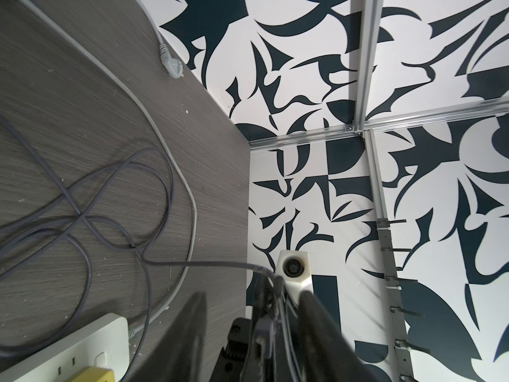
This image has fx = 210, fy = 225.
distance from fingertips to the power strip at (97, 345)?
Answer: 26.9 centimeters.
